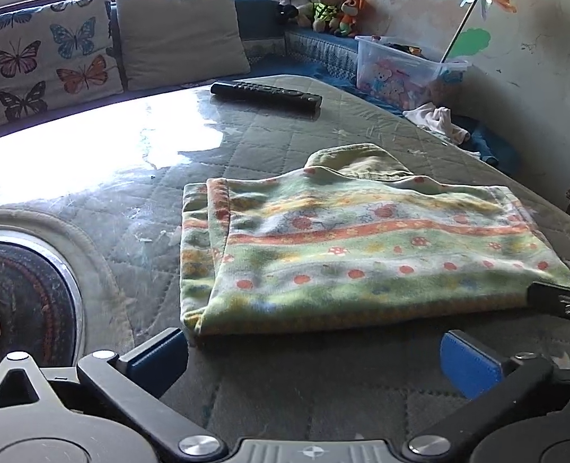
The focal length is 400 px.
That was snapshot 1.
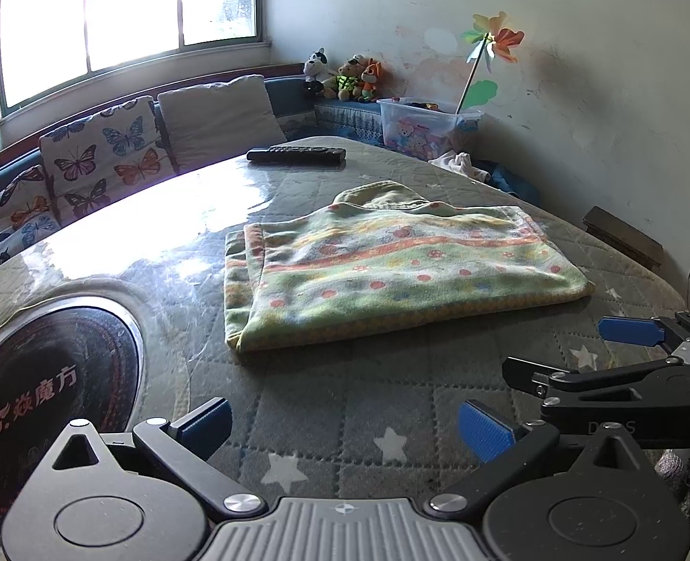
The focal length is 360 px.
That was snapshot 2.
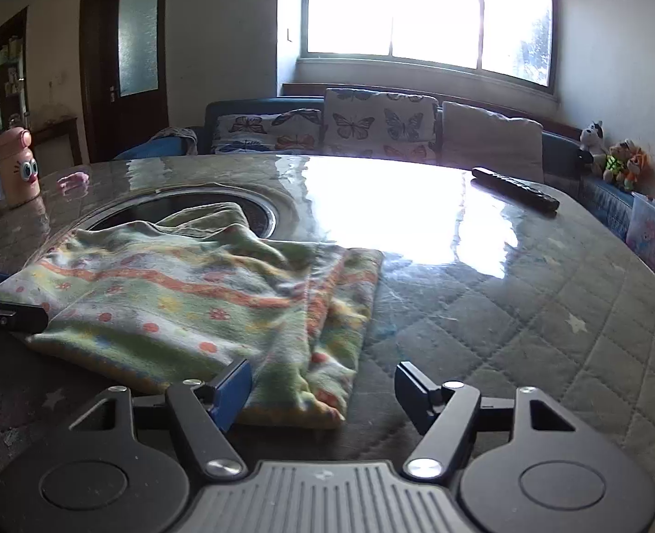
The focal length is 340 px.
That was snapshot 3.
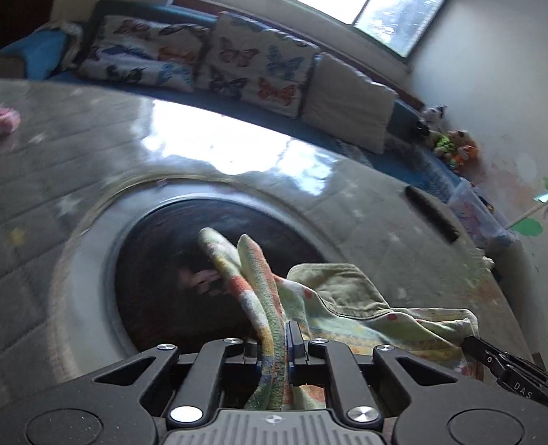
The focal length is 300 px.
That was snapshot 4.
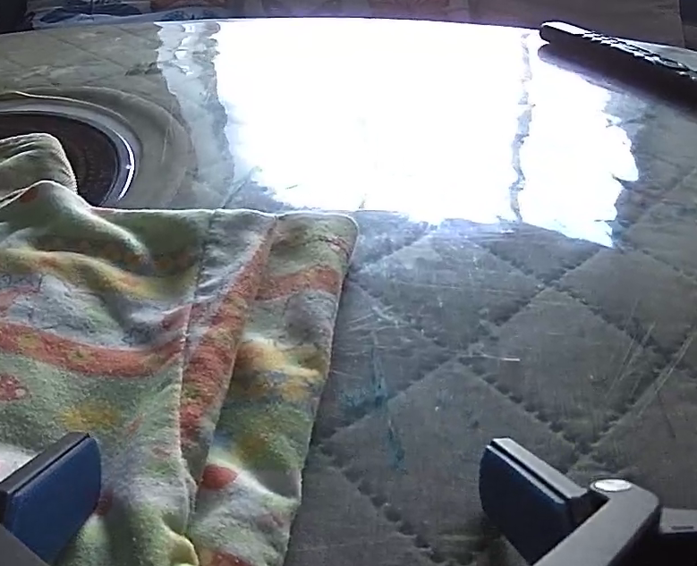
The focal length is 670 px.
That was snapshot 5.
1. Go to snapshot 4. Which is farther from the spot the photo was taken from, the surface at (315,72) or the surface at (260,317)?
Of the surface at (315,72) and the surface at (260,317), the one farther from the camera is the surface at (315,72).
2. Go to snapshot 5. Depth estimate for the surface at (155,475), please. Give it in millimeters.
From where the picture was taken, the surface at (155,475) is about 137 millimeters away.
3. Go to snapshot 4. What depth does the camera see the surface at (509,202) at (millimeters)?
Judging by eye, the surface at (509,202) is 1444 millimeters from the camera.
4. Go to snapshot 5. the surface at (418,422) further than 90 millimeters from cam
yes
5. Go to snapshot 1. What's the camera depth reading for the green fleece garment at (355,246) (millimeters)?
Along the camera's viewing axis, the green fleece garment at (355,246) is 281 millimeters out.
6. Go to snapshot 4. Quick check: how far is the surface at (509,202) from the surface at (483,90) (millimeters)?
A straight line from the surface at (509,202) to the surface at (483,90) would be 913 millimeters long.
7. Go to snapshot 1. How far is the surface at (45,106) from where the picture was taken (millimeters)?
The surface at (45,106) has a depth from the camera of 1334 millimeters.
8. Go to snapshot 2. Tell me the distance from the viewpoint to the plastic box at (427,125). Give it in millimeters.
The plastic box at (427,125) sits 1430 millimeters from the camera.
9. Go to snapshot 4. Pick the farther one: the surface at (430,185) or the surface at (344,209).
In terms of distance to the camera, between the surface at (430,185) and the surface at (344,209) the larger belongs to the surface at (430,185).
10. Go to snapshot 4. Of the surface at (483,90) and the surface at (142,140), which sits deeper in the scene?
Comparing the surface at (142,140) and the surface at (483,90), the more distant object is the surface at (483,90).
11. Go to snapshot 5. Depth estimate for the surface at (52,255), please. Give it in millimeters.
The camera is separated from the surface at (52,255) by 208 millimeters.
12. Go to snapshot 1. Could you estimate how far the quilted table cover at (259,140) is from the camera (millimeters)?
The quilted table cover at (259,140) is at a depth of 446 millimeters.
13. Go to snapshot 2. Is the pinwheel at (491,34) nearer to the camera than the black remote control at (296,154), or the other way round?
Of the black remote control at (296,154) and the pinwheel at (491,34), the one in front from the camera's view is the black remote control.
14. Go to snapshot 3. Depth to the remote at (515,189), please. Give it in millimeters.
The distance between the camera and the remote at (515,189) comes out to 477 millimeters.
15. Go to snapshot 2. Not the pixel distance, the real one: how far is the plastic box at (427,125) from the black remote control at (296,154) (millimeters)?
Taking depth into account, the plastic box at (427,125) and the black remote control at (296,154) are 1096 millimeters apart.
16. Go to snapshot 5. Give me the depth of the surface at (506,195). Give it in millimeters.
Seen from the camera, the surface at (506,195) lies at a depth of 292 millimeters.
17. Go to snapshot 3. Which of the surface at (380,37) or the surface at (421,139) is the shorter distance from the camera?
Of the surface at (380,37) and the surface at (421,139), the shallower in depth is the surface at (421,139).
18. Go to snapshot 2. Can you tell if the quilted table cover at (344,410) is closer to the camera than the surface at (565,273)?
yes
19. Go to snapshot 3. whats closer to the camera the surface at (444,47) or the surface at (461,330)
Checking the surface at (444,47) against the surface at (461,330), the one with less depth is the surface at (461,330).
